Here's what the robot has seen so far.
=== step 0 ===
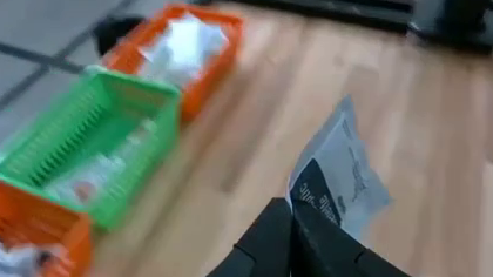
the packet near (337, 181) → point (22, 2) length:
2879 mm
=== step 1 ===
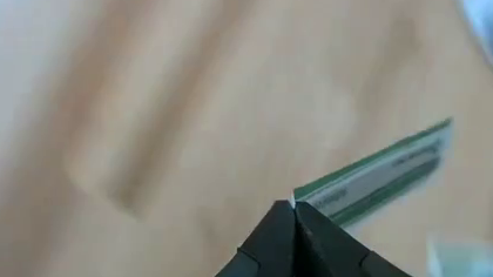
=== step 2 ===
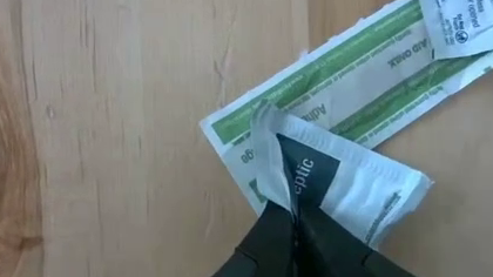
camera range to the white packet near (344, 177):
107 mm
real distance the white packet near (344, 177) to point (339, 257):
40 mm
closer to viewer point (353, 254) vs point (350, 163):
point (353, 254)
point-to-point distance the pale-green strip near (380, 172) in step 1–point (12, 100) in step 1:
214 mm
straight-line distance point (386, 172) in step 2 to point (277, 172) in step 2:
32 mm
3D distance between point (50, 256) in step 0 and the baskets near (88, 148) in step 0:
130 mm
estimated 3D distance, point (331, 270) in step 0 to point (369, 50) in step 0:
484 mm
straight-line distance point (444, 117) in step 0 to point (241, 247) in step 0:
407 mm
